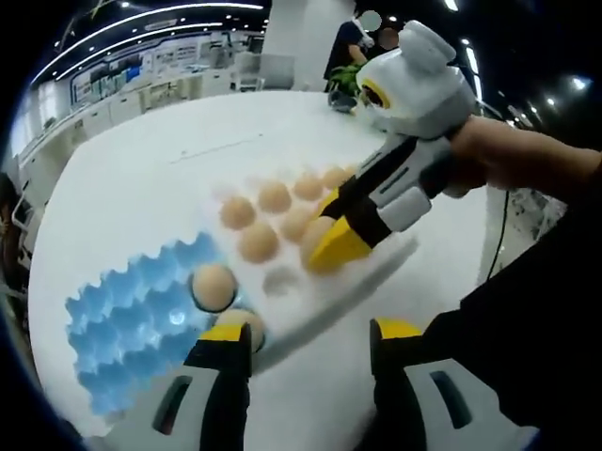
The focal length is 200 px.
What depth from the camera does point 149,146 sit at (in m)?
0.374

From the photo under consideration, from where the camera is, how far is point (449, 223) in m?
0.372

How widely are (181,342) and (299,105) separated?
88.9 centimetres

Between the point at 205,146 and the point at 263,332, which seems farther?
the point at 205,146

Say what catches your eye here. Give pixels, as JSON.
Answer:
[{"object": "light blue egg tray", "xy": [132, 324]}]

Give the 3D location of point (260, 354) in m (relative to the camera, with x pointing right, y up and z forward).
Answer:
(-0.046, -0.122, 0.162)

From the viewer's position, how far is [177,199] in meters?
0.273

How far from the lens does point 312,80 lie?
87.59 inches

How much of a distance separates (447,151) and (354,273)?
0.153 meters

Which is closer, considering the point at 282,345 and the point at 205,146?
the point at 282,345

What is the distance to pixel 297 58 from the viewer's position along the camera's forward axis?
1974 millimetres

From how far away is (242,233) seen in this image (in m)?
0.214

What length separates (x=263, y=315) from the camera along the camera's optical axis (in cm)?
16.0

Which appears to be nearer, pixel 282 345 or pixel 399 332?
pixel 399 332

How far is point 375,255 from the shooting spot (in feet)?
0.757

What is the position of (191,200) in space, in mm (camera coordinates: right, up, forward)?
(-184, 45, 277)

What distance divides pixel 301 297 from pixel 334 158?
0.359 m

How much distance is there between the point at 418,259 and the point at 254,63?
306.2 centimetres
